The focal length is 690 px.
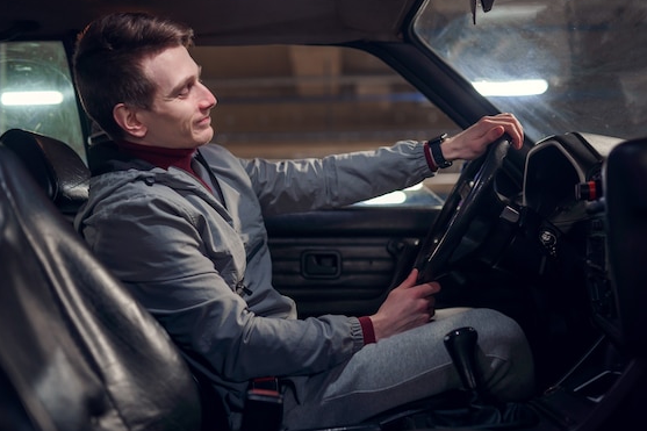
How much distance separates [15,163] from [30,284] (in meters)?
0.19

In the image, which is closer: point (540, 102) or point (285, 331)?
point (285, 331)

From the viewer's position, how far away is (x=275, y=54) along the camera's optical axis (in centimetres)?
705

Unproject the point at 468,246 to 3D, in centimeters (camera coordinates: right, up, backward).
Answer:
(35, -8, -167)

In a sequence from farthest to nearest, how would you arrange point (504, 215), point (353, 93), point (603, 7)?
1. point (353, 93)
2. point (603, 7)
3. point (504, 215)

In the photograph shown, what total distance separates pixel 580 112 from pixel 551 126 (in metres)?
0.09

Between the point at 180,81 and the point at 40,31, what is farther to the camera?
the point at 40,31

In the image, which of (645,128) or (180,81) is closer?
(180,81)

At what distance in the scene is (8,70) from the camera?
2.28 meters

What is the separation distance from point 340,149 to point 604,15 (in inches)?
265

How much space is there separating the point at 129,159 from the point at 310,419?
68 centimetres

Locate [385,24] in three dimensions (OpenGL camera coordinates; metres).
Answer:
(0.18, 0.57, -2.05)

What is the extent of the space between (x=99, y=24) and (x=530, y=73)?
130cm

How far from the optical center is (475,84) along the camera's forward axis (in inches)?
83.4

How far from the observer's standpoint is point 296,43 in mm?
2180

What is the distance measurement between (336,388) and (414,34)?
3.73 ft

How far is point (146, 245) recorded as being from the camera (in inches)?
52.2

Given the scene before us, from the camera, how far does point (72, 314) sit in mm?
1016

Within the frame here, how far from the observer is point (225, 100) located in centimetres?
797

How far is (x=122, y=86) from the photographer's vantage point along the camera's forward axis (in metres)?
1.49

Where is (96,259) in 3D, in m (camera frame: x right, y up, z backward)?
(-0.35, -0.07, -1.09)

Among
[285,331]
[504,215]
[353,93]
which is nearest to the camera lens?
[285,331]

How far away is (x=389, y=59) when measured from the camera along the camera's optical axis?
2.16 metres
